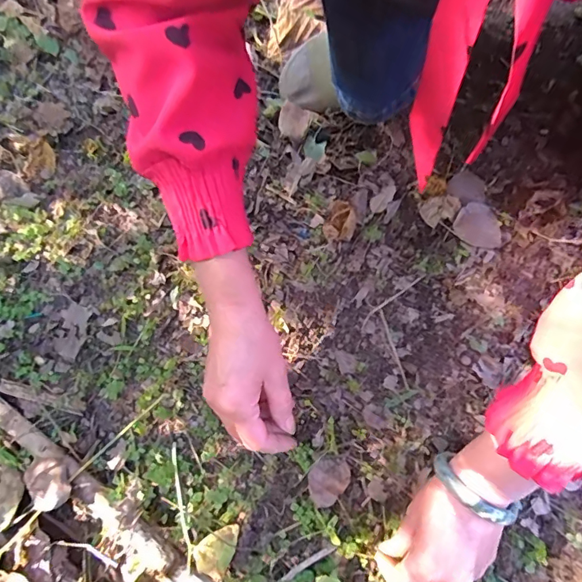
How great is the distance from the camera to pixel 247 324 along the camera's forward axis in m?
0.347

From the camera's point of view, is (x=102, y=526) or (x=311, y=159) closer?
(x=102, y=526)

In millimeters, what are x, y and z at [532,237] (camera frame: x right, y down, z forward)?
(267, -59, 501)

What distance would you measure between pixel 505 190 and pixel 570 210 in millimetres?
70

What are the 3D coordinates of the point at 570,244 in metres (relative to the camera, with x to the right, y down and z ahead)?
(0.310, -0.052, 0.504)

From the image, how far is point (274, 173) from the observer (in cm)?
53.2

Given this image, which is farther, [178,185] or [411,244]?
[411,244]

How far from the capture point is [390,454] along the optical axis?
0.436 metres

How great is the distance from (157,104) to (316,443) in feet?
1.065

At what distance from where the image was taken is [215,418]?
17.59 inches

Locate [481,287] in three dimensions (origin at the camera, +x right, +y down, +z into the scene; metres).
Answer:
(0.205, -0.004, 0.489)

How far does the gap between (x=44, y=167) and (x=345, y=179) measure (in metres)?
0.360

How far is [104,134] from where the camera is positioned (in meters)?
0.556

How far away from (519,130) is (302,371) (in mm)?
376

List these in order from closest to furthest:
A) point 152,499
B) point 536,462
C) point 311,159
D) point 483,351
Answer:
point 536,462
point 152,499
point 483,351
point 311,159

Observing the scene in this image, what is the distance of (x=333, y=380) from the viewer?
0.451 metres

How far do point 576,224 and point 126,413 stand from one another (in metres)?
0.514

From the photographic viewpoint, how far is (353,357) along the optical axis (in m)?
0.471

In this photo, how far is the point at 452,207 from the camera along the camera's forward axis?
0.500 m

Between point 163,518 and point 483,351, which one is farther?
point 483,351

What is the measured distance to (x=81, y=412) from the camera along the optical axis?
1.469 feet

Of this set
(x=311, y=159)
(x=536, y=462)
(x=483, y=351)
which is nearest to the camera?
(x=536, y=462)

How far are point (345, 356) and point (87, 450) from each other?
27.0 cm
